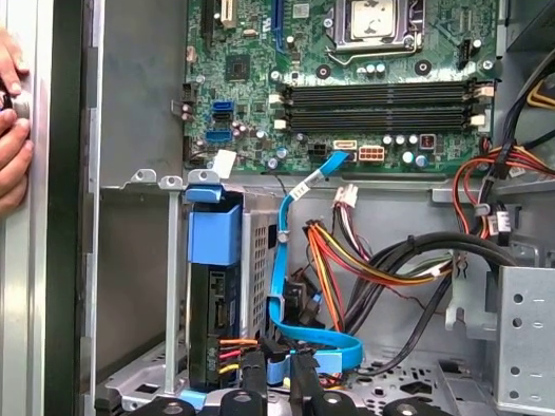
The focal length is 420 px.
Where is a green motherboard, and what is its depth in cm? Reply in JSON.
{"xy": [323, 51], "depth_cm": 33.7}
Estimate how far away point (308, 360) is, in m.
0.15
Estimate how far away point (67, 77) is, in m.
0.22
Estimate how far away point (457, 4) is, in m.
0.31
